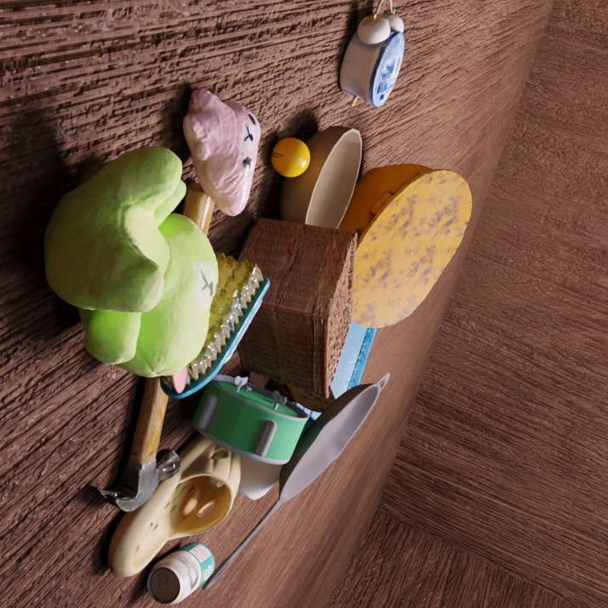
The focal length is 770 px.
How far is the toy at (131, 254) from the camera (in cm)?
54.8
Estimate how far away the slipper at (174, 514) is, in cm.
89.4
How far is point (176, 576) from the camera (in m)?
0.958
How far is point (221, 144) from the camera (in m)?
0.605
